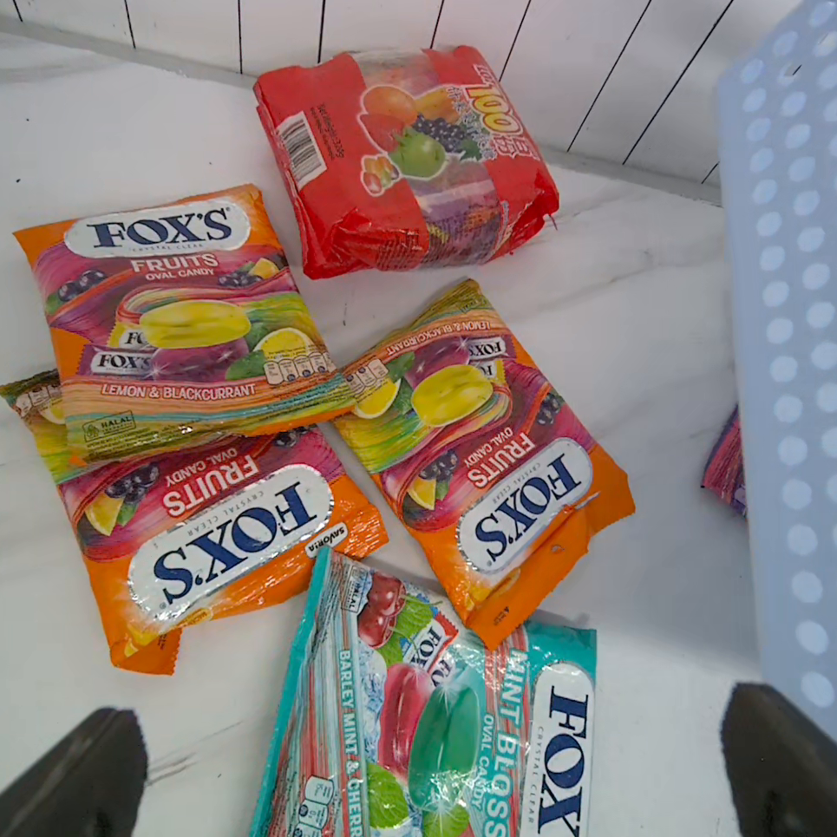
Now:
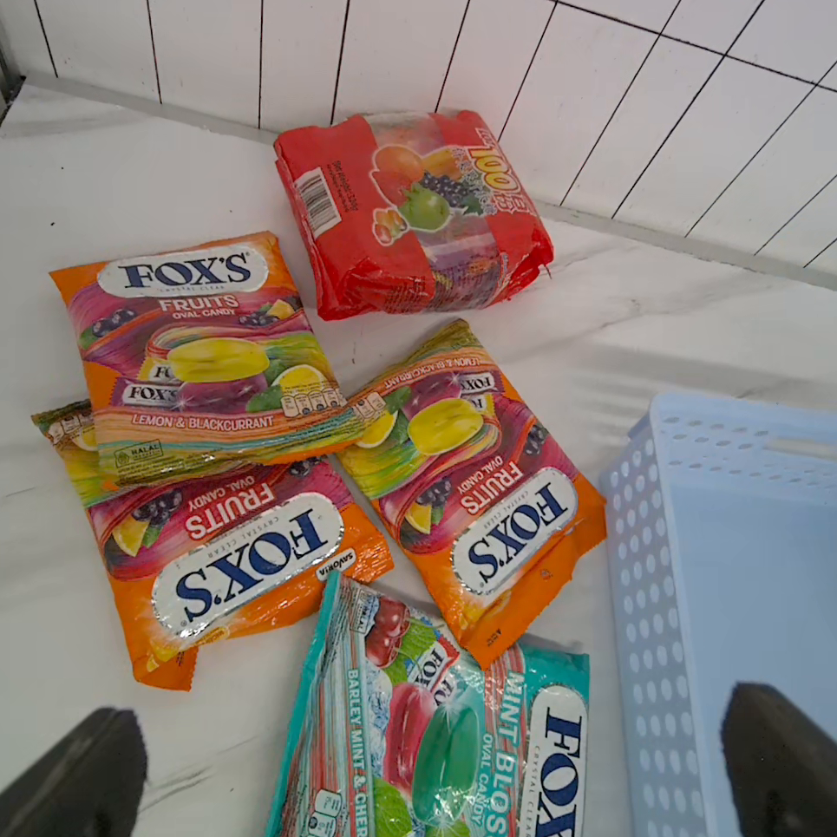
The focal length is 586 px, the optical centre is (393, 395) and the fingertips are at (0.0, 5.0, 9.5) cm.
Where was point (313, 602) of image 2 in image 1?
[302, 580]
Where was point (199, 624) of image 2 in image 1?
[180, 605]
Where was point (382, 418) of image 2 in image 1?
[384, 387]
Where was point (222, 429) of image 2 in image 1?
[200, 399]
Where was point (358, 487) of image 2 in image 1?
[356, 459]
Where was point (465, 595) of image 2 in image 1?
[471, 574]
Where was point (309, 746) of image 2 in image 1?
[299, 731]
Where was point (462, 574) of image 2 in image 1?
[468, 552]
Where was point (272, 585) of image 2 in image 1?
[258, 563]
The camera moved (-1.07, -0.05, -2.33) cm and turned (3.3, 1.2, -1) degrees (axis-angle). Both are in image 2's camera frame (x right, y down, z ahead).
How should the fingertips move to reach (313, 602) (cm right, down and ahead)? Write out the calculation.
In image 1: (302, 580)
Lens distortion: small
With the camera's turn undone = (302, 580) rotated by (-3.3, -1.2, 1) degrees = (284, 617)
Disparity in x = 284 - 313 = -29 px
Pixels from centre = 284 - 393 = -109 px
Depth = (focal length × move right - pixels from centre × move ahead) / disparity = (586 × (-1.07) - (-109) × (-2.33)) / (-29) = (-627.02 - 253.97) / (-29) = -880.99 / (-29) = 30.4 cm
Right of the camera ≈ -4.2 cm
Down from the camera ≈ 10.1 cm
Offset = (right, down, depth) - fingertips = (-4.2, 10.1, 30.4) - (0.0, 5.0, 9.5) = (-4.2, 5.1, 20.9) cm
Would closing now pinch that exact spot? no
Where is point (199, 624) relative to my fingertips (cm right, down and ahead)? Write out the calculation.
In image 1: (180, 605)
Lens distortion: small
With the camera's turn undone = (180, 605) rotated by (-3.3, -1.2, 1) degrees = (157, 642)
Disparity in x = 157 - 199 = -42 px
Pixels from centre = 157 - 393 = -236 px
Depth = (focal length × move right - pixels from centre × move ahead) / disparity = (586 × (-1.07) - (-236) × (-2.33)) / (-42) = (-627.02 - 549.88) / (-42) = -1176.9 / (-42) = 28.0 cm
Right of the camera ≈ -9.4 cm
Down from the camera ≈ 10.3 cm
Offset = (right, down, depth) - fingertips = (-9.4, 10.3, 28.0) - (0.0, 5.0, 9.5) = (-9.4, 5.3, 18.5) cm
Would closing now pinch that exact spot? no
